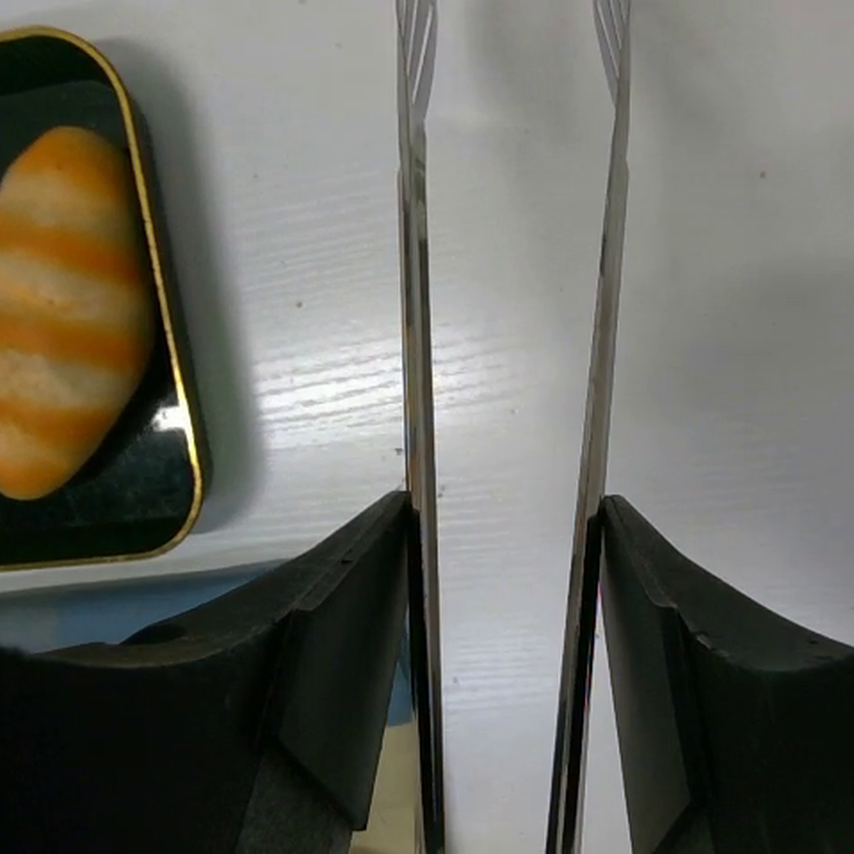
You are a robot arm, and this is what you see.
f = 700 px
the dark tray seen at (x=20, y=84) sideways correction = left by 0.17 metres
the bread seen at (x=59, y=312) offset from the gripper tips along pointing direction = 0.09 metres
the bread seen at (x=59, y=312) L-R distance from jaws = left by 0.15 metres
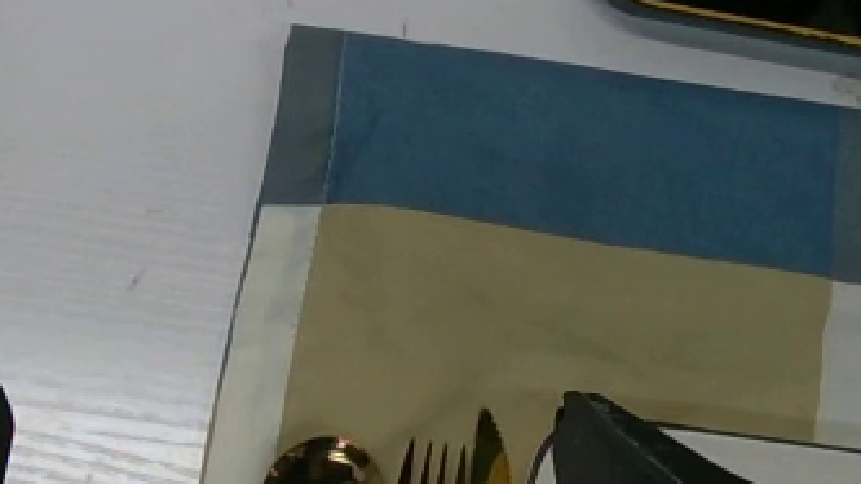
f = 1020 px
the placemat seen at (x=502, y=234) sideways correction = right by 0.07 metres
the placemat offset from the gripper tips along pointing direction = 0.16 metres
